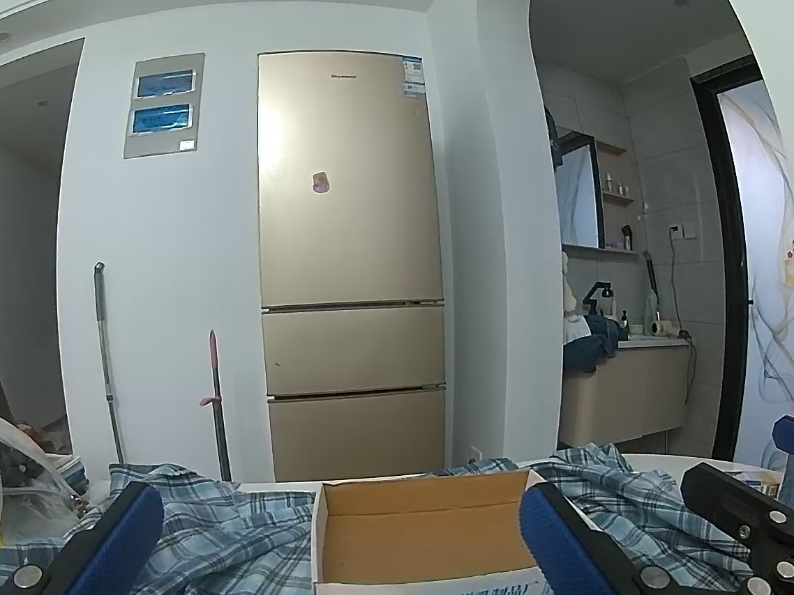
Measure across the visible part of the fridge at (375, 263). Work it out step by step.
Real span: about 51.5 cm
Opposite edges: (260, 267), (439, 261)
Span in pixels = sqrt((439 - 260)^2 + (267 - 261)^2) = 179 px
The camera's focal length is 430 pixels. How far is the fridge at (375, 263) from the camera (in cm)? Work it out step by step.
Distance = focal length * real span / span in pixels = 430 * 51.5 / 179 = 123.7 cm
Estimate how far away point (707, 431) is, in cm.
150.5
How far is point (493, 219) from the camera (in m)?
1.376
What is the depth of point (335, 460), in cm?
124.1
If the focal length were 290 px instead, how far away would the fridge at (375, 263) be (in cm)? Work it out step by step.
Distance = focal length * real span / span in pixels = 290 * 51.5 / 179 = 83.4 cm
